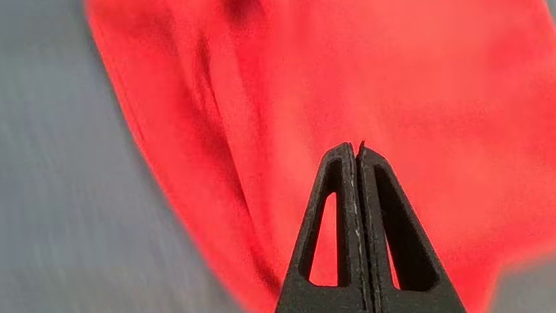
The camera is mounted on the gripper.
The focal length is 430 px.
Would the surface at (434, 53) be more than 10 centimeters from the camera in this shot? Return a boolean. True
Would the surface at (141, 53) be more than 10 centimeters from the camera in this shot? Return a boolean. True
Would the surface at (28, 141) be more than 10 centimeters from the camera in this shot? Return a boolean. True
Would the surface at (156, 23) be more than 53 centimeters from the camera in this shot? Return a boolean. False
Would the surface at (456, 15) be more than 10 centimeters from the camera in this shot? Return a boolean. True
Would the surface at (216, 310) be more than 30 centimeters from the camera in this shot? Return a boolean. False
